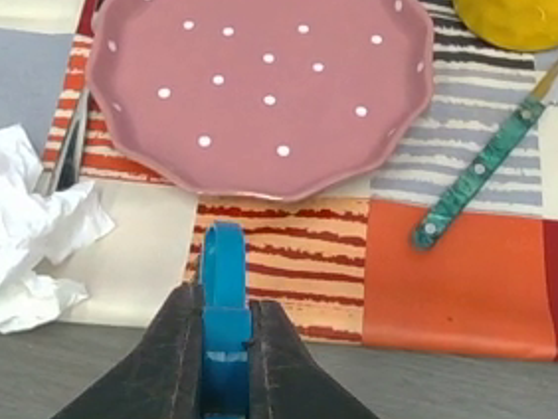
<question>Of the spot at (321,24) and the spot at (240,372), which sits deeper in the scene?
[a] the spot at (240,372)
[b] the spot at (321,24)</question>
<answer>[b]</answer>
<question>Tell me how far into the scene the spot at (272,174) sits, measured from the camera.
[a] 21 centimeters
[b] 42 centimeters
[c] 10 centimeters
[d] 84 centimeters</question>
<answer>[b]</answer>
<question>How much distance lies between the spot at (177,87) and the spot at (258,141), point to point?
[a] 6 centimeters
[b] 3 centimeters
[c] 2 centimeters
[d] 12 centimeters</question>
<answer>[a]</answer>
<question>Tell me how far into the scene the spot at (177,87) sits, measured from the camera.
[a] 44 centimeters
[b] 23 centimeters
[c] 85 centimeters</question>
<answer>[a]</answer>
<question>Straight-line distance, the spot at (240,372) to the spot at (321,24)?
[a] 37 centimeters
[b] 17 centimeters</question>
<answer>[a]</answer>
<question>how far between the spot at (287,167) and the spot at (272,174)
A rough figure will do.</question>
<answer>1 centimeter</answer>
